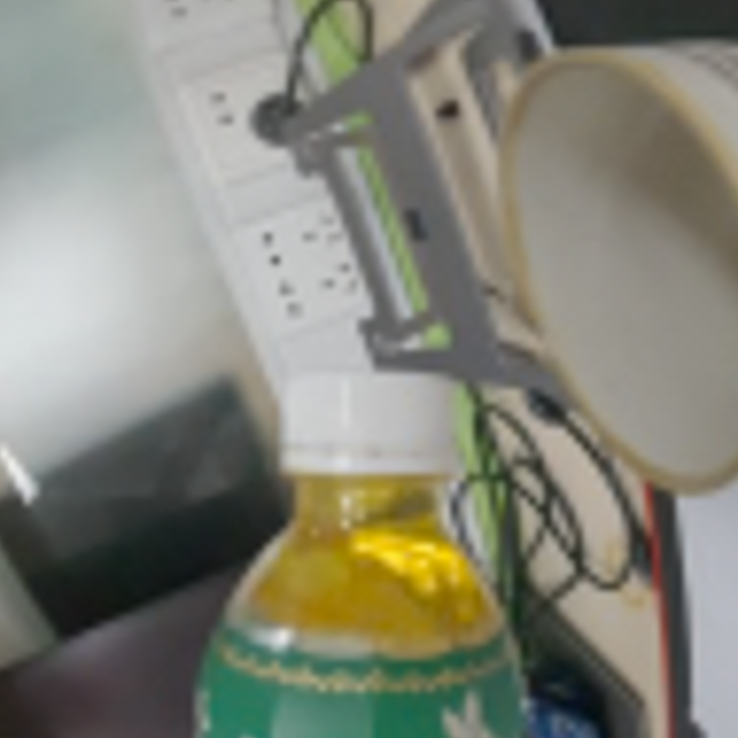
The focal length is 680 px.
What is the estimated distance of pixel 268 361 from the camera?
1.626 ft

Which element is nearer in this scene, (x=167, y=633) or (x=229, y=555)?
(x=167, y=633)

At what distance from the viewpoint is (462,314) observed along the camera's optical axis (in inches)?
14.06

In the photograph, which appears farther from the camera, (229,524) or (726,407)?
(229,524)

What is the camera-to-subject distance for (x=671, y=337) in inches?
6.07

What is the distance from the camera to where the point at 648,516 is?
319 mm

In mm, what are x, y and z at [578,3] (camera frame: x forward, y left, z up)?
(213, -75, 140)

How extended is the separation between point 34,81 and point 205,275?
8.28 inches

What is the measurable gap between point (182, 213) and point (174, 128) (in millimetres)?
68

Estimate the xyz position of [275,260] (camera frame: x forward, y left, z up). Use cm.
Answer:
(46.5, 6.3, 7.7)

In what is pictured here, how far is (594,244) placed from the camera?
0.156 metres

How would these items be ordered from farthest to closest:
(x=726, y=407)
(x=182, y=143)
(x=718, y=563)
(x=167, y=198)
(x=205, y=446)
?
(x=205, y=446) > (x=167, y=198) > (x=182, y=143) > (x=718, y=563) > (x=726, y=407)

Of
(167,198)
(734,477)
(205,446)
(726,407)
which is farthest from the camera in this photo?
(205,446)

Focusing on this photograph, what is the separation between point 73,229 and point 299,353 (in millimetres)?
192

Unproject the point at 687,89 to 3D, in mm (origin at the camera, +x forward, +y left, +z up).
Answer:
(89, -47, 46)

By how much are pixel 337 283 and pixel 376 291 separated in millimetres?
68

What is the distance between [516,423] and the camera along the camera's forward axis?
45.6 centimetres

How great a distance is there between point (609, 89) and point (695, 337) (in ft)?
0.220

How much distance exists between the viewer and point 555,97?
12.6 centimetres

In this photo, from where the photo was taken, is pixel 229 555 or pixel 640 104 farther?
pixel 229 555

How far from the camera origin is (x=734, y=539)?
0.240 meters

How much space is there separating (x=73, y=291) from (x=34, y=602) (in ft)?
0.843

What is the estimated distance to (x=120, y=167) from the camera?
0.463 metres
